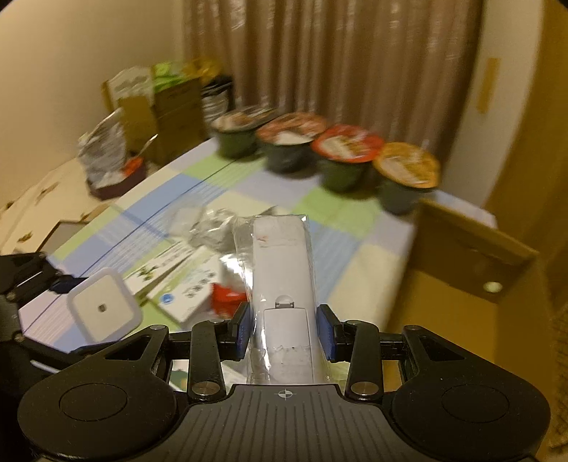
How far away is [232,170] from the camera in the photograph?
613 millimetres

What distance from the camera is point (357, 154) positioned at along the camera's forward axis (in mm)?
508

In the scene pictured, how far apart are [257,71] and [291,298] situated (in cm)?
168.9

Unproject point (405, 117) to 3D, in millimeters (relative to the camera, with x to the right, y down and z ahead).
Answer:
(652, -618, 1273)

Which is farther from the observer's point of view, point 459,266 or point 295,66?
point 295,66

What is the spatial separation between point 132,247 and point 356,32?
1.40 metres

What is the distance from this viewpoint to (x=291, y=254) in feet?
0.54

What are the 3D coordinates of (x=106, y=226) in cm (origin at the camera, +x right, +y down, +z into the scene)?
(-35.8, -1.4, 46.3)

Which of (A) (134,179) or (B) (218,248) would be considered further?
(A) (134,179)

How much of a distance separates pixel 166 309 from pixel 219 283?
0.08 meters

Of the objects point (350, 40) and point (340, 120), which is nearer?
point (350, 40)

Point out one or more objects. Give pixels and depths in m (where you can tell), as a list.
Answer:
- night light (101, 306): 0.199 m
- open box (467, 284): 0.363 m
- clear bag (282, 281)

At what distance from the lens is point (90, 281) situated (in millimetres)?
204

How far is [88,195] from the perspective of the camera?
101.5cm

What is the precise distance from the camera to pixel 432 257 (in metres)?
0.37

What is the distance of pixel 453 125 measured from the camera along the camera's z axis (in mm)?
1144

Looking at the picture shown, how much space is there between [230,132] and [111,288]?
468 millimetres

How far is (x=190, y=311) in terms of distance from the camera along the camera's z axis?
0.32 m
